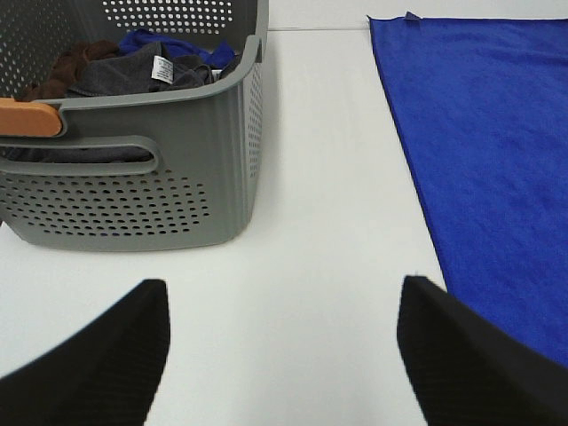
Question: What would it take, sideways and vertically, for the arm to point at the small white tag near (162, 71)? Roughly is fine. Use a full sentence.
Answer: The horizontal and vertical correction to target the small white tag near (162, 71) is 13 cm to the left and 2 cm up.

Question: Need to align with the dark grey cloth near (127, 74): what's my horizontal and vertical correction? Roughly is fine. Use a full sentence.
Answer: Lining up the fingers on the dark grey cloth near (127, 74) means moving them 17 cm to the left and 2 cm up.

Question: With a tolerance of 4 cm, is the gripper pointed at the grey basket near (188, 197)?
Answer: No

